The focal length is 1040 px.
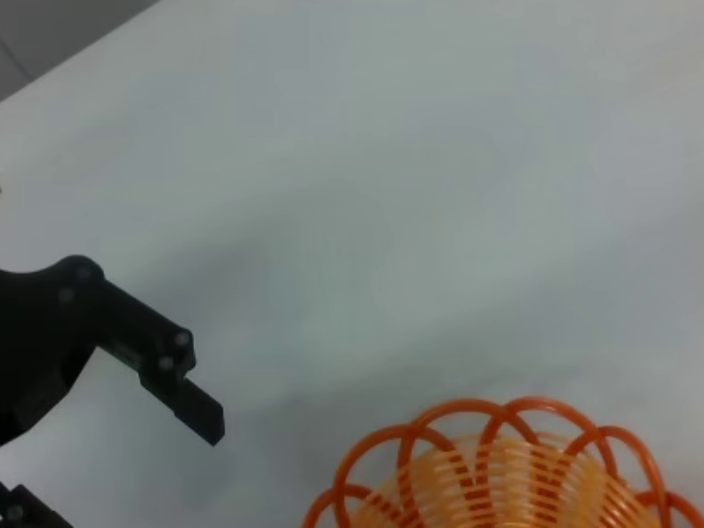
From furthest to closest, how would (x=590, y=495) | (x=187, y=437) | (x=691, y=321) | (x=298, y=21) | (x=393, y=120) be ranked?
(x=298, y=21) → (x=393, y=120) → (x=187, y=437) → (x=691, y=321) → (x=590, y=495)

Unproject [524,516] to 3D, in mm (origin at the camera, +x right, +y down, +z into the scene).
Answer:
(53, 78, 322)

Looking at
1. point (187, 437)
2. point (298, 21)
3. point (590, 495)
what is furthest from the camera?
point (298, 21)

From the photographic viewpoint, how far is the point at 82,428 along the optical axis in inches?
17.81

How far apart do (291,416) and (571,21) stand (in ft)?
0.76

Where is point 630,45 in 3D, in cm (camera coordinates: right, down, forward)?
(12.1, -9.5, 47.3)

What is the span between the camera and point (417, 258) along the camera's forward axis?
1.441 ft

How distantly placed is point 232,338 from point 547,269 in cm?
13.8

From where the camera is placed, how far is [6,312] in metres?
0.34

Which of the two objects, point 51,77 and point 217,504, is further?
point 51,77

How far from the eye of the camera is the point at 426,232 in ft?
1.47

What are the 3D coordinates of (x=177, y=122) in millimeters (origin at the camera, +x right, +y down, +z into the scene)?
(-98, -79, 587)

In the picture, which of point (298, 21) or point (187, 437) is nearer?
point (187, 437)

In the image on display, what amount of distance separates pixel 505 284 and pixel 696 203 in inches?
2.95

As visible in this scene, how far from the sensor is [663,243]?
393 mm

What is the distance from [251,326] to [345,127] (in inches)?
4.84

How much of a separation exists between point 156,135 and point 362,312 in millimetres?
212

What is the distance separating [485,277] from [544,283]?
0.081 ft

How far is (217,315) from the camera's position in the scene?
466 millimetres

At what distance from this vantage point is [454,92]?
1.649 feet

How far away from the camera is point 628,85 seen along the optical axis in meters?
0.46

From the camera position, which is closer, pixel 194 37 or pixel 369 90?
pixel 369 90

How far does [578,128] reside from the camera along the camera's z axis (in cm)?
45.1
